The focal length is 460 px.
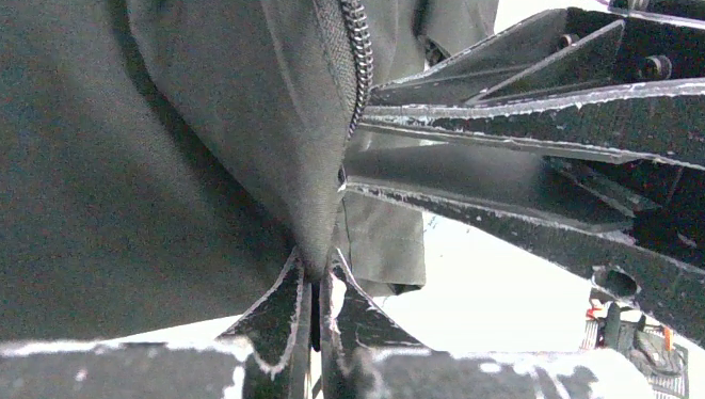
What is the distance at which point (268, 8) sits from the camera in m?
0.097

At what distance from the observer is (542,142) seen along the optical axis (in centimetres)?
11.2

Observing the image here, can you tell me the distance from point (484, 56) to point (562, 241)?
0.061 meters

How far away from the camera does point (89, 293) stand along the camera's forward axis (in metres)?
0.149

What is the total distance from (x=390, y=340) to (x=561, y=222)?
6.5 cm

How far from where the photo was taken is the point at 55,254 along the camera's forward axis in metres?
0.138

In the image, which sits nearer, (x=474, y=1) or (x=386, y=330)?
(x=386, y=330)

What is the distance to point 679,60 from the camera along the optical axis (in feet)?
0.392

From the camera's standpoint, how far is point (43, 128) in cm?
12.9

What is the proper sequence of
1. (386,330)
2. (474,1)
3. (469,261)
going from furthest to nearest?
(469,261), (474,1), (386,330)

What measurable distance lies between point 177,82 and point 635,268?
13.7 cm

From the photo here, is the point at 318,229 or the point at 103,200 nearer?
the point at 318,229

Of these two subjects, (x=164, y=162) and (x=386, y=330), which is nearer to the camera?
(x=386, y=330)

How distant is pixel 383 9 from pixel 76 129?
20.1 cm

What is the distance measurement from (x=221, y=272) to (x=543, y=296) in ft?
1.789

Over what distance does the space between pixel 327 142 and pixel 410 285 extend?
0.782 ft

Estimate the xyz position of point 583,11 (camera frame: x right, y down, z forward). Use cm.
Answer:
(6.9, -5.7, 14.2)

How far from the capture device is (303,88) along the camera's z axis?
10.1cm

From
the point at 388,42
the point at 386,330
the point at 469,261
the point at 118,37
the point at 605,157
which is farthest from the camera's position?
the point at 469,261

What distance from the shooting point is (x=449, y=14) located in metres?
0.331

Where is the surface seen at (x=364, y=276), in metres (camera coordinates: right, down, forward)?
(0.006, 0.046, 0.278)

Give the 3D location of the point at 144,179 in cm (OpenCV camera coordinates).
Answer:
(-7.1, -0.7, 15.3)

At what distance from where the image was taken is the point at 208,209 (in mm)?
173
